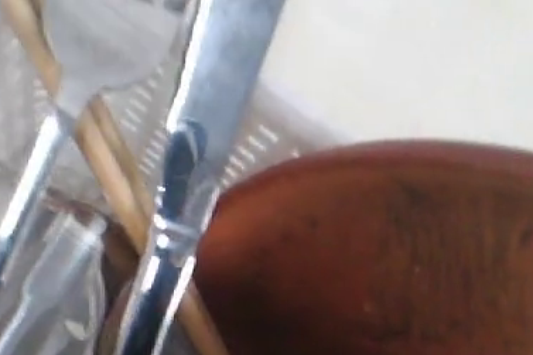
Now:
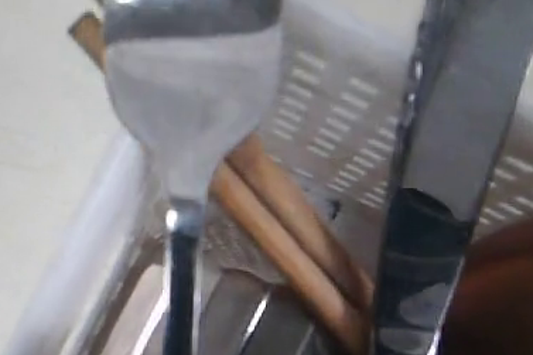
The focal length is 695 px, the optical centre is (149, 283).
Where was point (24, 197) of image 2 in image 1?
out of view
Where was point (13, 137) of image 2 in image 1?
out of view
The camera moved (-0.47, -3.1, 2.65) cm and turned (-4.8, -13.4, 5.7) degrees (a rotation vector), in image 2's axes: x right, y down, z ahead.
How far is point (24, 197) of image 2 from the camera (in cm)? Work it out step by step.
Match in image 1: out of view, so can't triangulate
Estimated depth ~ 19.7 cm
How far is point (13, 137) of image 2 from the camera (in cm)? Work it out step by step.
Match in image 1: out of view, so can't triangulate
Estimated depth ~ 19.6 cm
